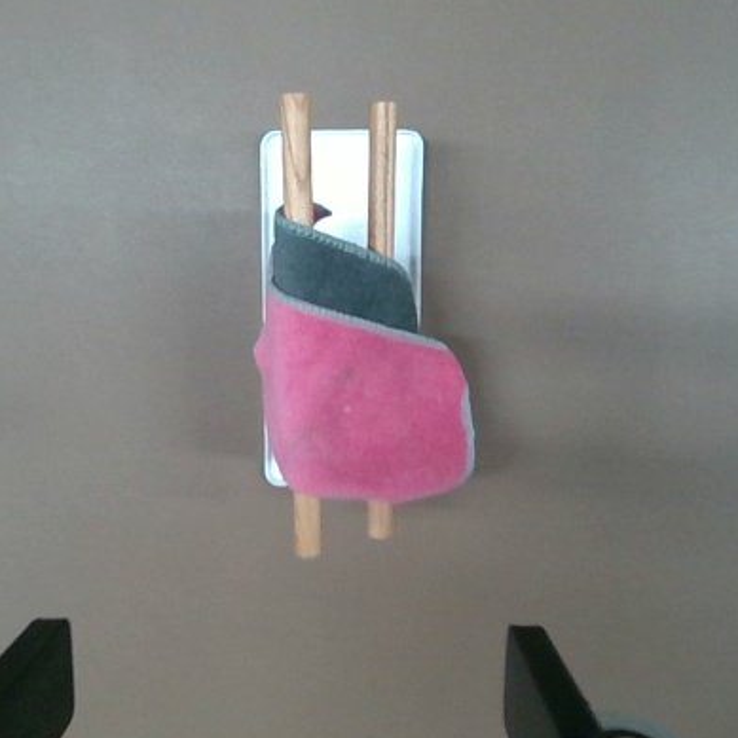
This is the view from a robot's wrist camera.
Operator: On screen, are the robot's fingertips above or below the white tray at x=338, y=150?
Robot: In the camera image, the robot's fingertips are below the white tray at x=338, y=150.
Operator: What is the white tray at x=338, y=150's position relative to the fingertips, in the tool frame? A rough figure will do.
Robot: 0.01 m to the right, 0.19 m up and 0.33 m forward in the gripper frame.
